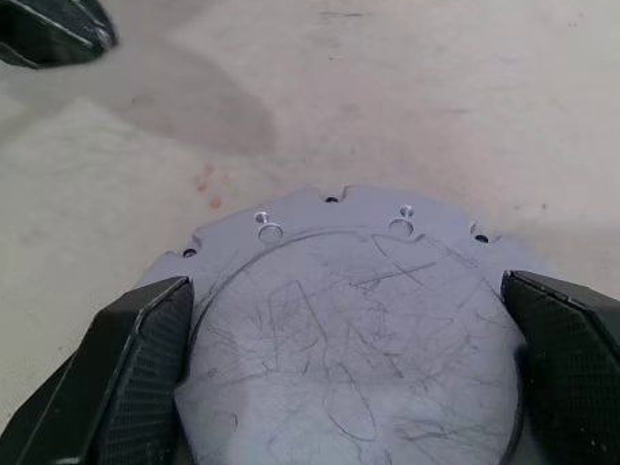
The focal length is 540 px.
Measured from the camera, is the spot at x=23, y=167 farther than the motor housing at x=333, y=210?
Yes.

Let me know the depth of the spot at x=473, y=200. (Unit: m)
0.134 m.

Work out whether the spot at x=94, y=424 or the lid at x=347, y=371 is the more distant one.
The lid at x=347, y=371.

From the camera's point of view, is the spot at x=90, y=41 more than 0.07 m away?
Yes.

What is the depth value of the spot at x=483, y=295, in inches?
3.8 in.

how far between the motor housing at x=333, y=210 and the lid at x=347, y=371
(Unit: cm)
3.6 cm.

